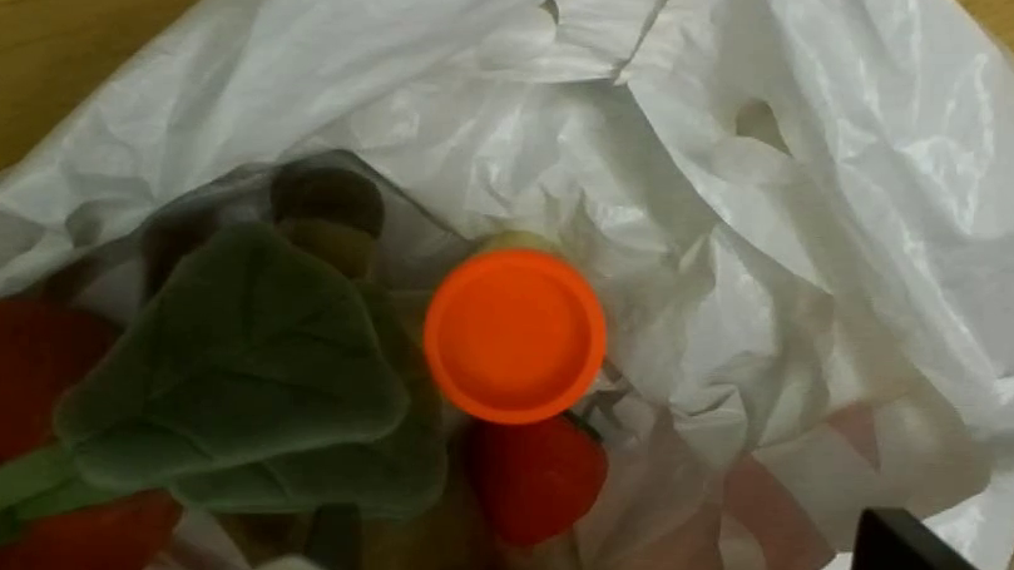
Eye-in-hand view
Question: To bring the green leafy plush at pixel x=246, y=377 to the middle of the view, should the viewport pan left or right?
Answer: left

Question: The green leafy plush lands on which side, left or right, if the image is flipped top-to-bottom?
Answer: left

